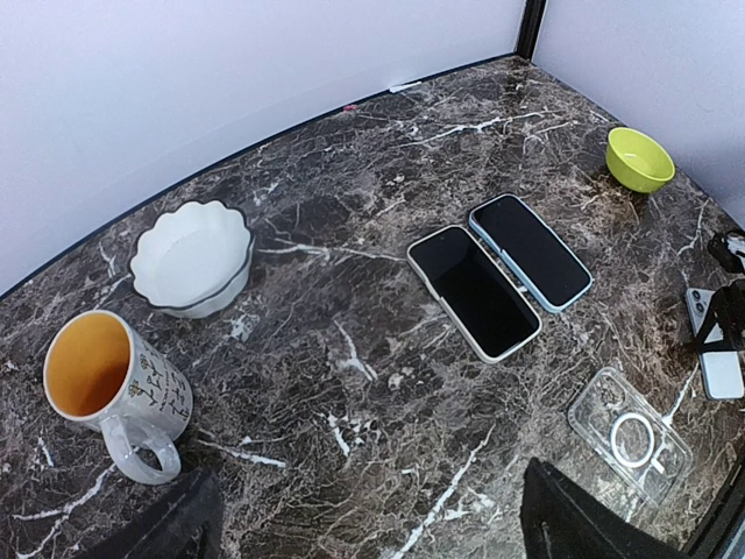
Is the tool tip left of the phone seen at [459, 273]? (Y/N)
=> Y
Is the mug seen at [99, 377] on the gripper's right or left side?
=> From what I can see, left.
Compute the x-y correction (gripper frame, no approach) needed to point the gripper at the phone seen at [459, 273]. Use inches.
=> Move 4 in right and 3 in down.
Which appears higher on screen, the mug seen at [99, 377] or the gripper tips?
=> The mug seen at [99, 377] is higher in the image.
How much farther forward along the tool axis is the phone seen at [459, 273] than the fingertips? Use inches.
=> Approx. 12 in.
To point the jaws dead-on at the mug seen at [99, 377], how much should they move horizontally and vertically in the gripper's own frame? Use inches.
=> Shift 9 in left and 4 in down.
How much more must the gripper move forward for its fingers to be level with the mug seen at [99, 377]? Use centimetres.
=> The mug seen at [99, 377] is 16 cm ahead.
